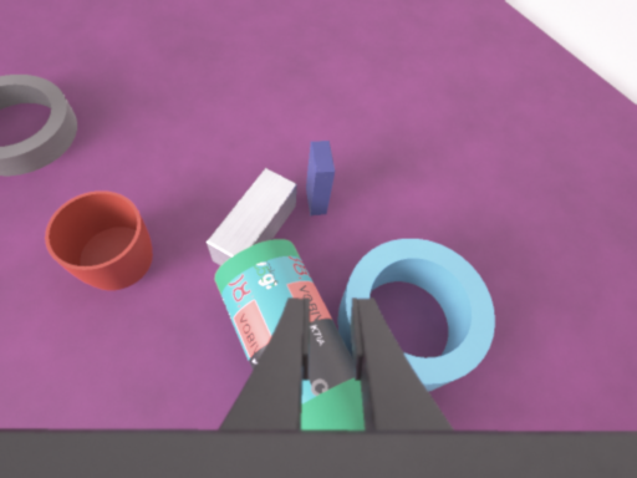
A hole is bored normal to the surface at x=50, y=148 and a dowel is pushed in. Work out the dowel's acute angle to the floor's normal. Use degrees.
90°
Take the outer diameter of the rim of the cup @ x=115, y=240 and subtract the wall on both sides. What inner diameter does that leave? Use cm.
6.1 cm
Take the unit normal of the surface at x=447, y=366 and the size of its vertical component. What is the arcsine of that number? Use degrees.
90°
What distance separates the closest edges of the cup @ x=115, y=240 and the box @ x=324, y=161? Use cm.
13.6 cm
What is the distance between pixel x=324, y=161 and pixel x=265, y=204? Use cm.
6.0 cm
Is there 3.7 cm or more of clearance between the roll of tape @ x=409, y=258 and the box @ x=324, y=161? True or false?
true
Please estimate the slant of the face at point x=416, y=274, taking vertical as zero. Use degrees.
0°
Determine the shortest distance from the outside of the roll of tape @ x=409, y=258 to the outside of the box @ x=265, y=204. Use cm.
7.9 cm
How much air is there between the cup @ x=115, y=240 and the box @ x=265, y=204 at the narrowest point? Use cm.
4.6 cm
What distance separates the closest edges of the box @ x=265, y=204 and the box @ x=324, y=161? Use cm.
1.2 cm
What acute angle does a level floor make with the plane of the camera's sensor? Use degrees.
28°
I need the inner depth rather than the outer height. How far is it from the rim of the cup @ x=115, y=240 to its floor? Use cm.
4.7 cm
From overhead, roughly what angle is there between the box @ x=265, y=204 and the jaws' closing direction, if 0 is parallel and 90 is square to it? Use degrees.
61°
